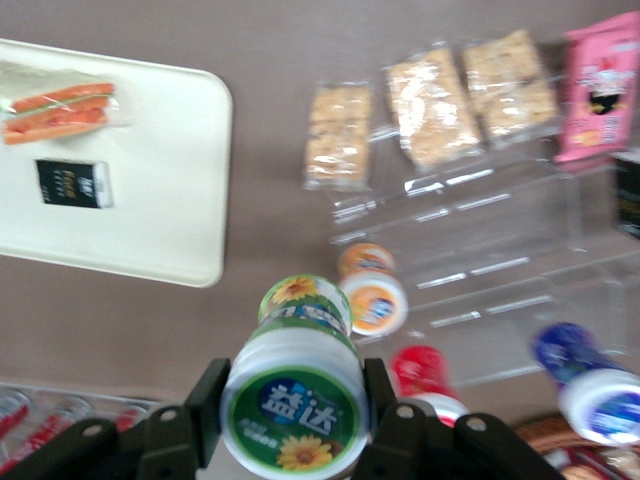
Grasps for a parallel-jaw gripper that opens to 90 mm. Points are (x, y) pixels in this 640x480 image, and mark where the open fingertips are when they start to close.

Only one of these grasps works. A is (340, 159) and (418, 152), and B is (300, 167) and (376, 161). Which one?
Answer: B

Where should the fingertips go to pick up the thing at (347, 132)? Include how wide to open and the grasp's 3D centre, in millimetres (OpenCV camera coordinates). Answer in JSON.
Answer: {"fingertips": [[302, 132], [379, 139]], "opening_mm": 83, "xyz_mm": [18, -113, 415]}

